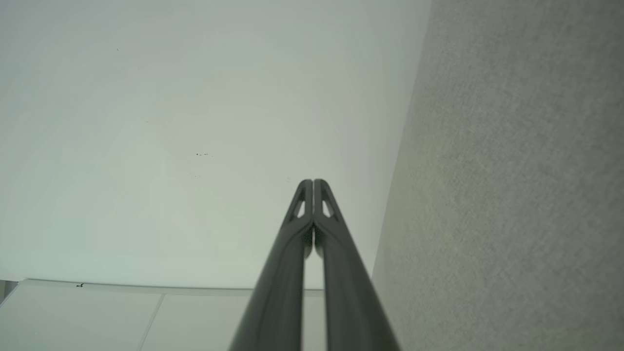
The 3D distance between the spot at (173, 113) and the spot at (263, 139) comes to 22.6 cm.
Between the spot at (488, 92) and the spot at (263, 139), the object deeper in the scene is the spot at (263, 139).
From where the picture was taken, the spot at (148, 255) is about 80.8 cm away.
